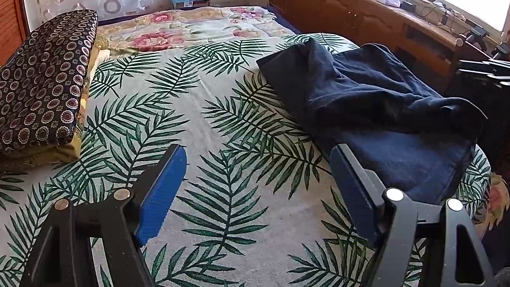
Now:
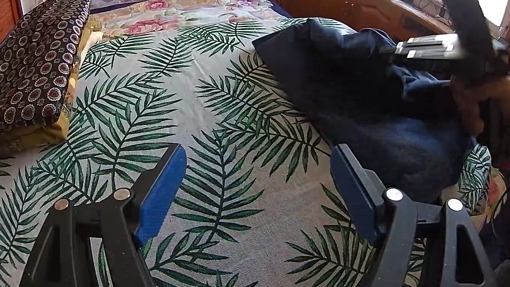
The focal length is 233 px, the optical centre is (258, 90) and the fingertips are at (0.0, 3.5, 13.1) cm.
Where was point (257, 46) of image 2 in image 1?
[261, 66]
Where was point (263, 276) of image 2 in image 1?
[267, 286]
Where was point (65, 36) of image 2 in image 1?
[74, 57]
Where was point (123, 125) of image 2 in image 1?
[134, 145]
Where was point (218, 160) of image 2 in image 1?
[225, 179]
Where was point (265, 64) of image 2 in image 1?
[269, 84]
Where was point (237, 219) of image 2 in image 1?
[243, 234]
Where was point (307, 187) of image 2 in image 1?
[309, 203]
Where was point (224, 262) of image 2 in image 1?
[232, 272]
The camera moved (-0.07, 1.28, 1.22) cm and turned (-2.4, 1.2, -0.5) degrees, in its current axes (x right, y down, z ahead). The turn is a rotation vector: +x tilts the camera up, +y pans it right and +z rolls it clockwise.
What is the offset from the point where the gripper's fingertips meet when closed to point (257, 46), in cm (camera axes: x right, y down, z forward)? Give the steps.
Match in image 1: (261, 66)
Lens distortion: small
Corrected for the turn = (261, 66) rotated by (2.4, -1.2, 0.5) degrees = (256, 56)
Disparity in y = 56 - 46 = 10 px
Pixels from centre = 56 - 90 = -34 px
Depth = (focal length · move down - pixels from centre · move ahead) / disparity = (233 · 1.28 - (-34) · 1.22) / 10 = (298.24 - (-41.48)) / 10 = 339.72 / 10 = 34.0 cm
Right of the camera = (x - centre x) · depth / focal length = (257 - 258) · 34.0 / 233 = -0.1 cm
Down from the camera = (y - centre y) · depth / focal length = (46 - 90) · 34.0 / 233 = -6.4 cm
Offset = (right, down, depth) - fingertips = (-0.1, -6.4, 34.0) - (0.0, 3.5, 13.1) = (-0.1, -9.9, 20.9) cm
Between the fingers? no
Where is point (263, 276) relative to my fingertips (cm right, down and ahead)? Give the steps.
Match in image 1: (267, 286)
Lens distortion: too large to triangulate
Estimated depth ≈ 11.7 cm
Right of the camera ≈ 0.3 cm
Down from the camera ≈ 12.3 cm
Offset = (right, down, depth) - fingertips = (0.3, 12.3, 11.7) - (0.0, 3.5, 13.1) = (0.3, 8.8, -1.4) cm
Between the fingers? no
